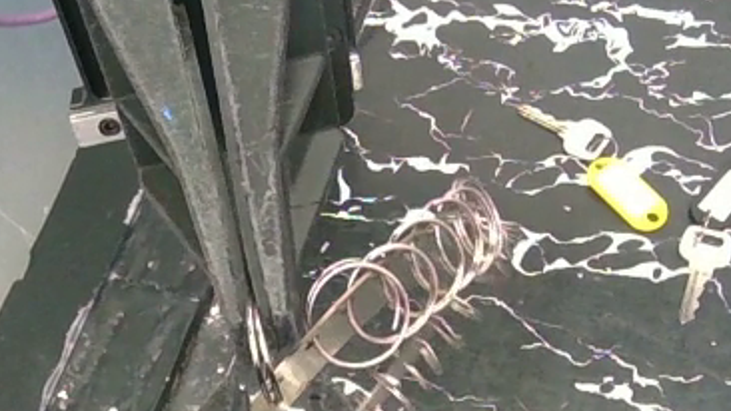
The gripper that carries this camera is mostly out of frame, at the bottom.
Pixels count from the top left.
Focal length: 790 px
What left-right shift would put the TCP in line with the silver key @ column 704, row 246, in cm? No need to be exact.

right 22 cm

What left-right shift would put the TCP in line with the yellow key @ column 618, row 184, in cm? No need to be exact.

right 18 cm

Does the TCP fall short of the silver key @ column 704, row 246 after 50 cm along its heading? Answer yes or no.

no

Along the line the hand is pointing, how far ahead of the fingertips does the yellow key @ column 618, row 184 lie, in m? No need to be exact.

0.23 m

